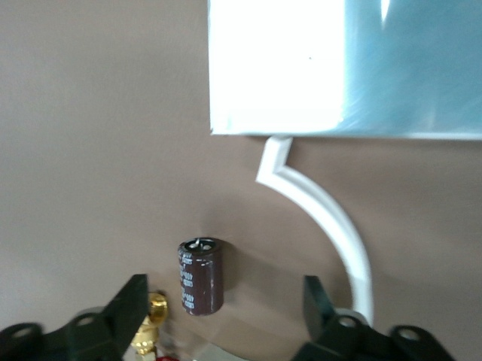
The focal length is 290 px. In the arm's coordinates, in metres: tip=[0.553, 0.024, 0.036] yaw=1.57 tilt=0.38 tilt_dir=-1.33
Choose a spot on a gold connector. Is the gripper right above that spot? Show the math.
Gold connector: pixel (151, 331)
Where the gripper would land: (250, 263)
Offset right in the image ≈ -0.077 m
Offset up in the image ≈ -0.063 m
Image right, in the arm's axes = (cos(yaw), sin(yaw)) = (cos(1.57), sin(1.57)) = (0.001, 1.000)
Image up, in the arm's axes = (-sin(yaw), cos(yaw)) = (-1.000, 0.001)
Move = offset right × image right + offset up × image up = -0.077 × (0.001, 1.000) + (-0.063) × (-1.000, 0.001) = (0.063, -0.077) m
New position = tip + move = (0.553, 0.024) + (0.063, -0.077) = (0.616, -0.053) m
Length of the move = √(0.063² + (-0.077)²) = 0.099 m
Lined up (within 0.02 m)? 0.099 ≥ 0.02, so no
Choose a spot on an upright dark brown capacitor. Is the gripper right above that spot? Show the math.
Upright dark brown capacitor: pixel (201, 276)
Where the gripper would land: (250, 263)
Offset right in the image ≈ -0.021 m
Offset up in the image ≈ 0.001 m
Image right, in the arm's axes = (cos(yaw), sin(yaw)) = (cos(1.57), sin(1.57)) = (0.001, 1.000)
Image up, in the arm's axes = (-sin(yaw), cos(yaw)) = (-1.000, 0.001)
Move = offset right × image right + offset up × image up = -0.021 × (0.001, 1.000) + 0.001 × (-1.000, 0.001) = (-0.001, -0.021) m
New position = tip + move = (0.553, 0.024) + (-0.001, -0.021) = (0.552, 0.003) m
Length of the move = √((-0.001)² + (-0.021)²) = 0.021 m
Lined up (within 0.02 m)? 0.021 ≥ 0.02, so no
